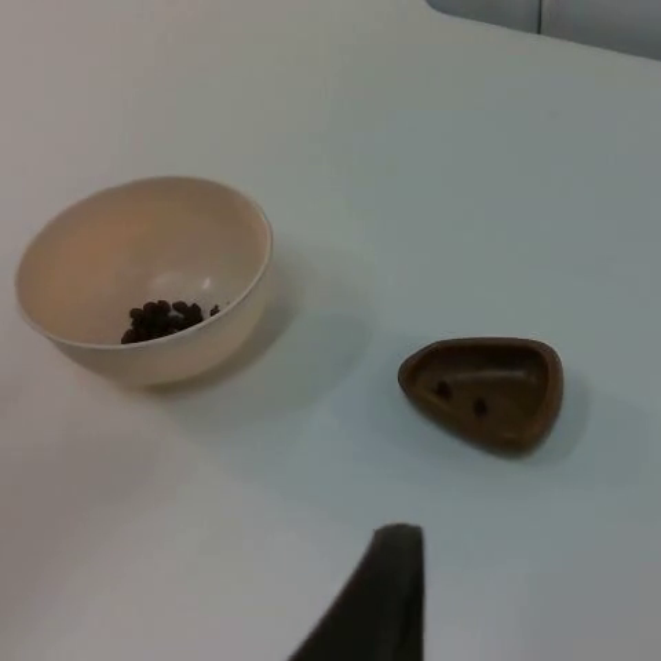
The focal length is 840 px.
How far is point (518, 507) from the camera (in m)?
0.440
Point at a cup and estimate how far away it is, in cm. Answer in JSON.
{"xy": [484, 389], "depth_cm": 48.5}
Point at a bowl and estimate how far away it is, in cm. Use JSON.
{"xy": [146, 255], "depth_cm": 54.9}
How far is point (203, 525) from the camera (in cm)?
44.2
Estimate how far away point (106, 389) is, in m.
0.507
